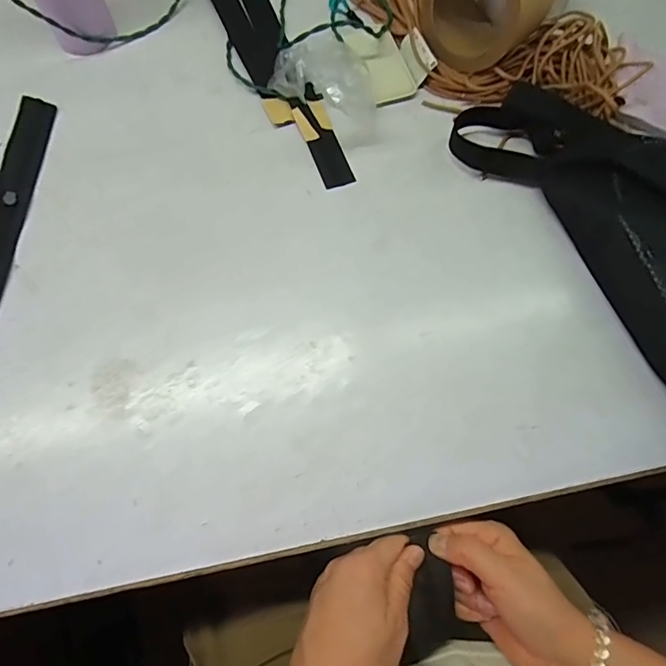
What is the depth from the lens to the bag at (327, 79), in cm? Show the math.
Edge pixels: (279, 53), (375, 117)
Actual size across the line of sight ≈ 11.6 cm
Size in pixels = √((375 - 279)² + (117 - 53)²) = 115 px
Focal length ≈ 460 px
Depth = focal length · actual size / size in pixels = 460 · 11.6 / 115 = 46.4 cm
